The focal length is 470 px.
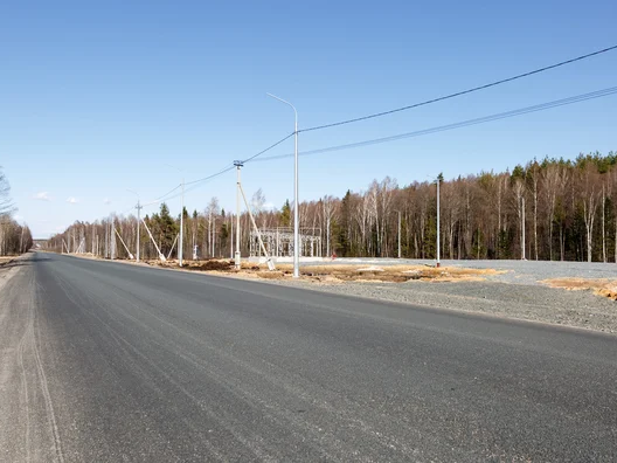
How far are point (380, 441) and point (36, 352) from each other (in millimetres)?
6374

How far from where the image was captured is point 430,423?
4260 mm

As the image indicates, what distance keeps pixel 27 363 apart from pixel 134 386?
2547 millimetres

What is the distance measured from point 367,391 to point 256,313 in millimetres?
6912

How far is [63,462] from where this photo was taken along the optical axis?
3.74 m

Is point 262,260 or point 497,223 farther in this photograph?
point 497,223

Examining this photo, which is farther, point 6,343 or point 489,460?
point 6,343

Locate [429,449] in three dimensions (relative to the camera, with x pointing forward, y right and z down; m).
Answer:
(3.72, 0.97, 1.75)

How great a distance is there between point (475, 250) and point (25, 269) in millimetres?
61213

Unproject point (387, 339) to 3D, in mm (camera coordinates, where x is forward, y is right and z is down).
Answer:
(8421, 1430, 1957)

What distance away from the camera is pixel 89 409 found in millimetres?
4911

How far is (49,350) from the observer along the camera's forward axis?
793cm

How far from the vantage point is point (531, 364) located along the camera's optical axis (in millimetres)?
6570

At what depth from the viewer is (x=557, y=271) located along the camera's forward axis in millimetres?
29342

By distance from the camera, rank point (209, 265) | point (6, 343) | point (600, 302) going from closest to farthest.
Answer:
1. point (6, 343)
2. point (600, 302)
3. point (209, 265)

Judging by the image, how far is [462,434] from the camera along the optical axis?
4023 millimetres

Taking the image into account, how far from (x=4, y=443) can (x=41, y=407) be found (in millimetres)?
938

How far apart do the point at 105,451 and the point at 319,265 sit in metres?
41.9

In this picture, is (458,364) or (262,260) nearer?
(458,364)

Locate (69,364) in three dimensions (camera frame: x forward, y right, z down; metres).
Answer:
(6.92, -3.48, 1.93)

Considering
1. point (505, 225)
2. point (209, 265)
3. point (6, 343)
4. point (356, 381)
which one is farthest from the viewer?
point (505, 225)

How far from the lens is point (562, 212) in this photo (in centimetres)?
6457

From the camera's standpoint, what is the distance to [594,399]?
4.99 meters
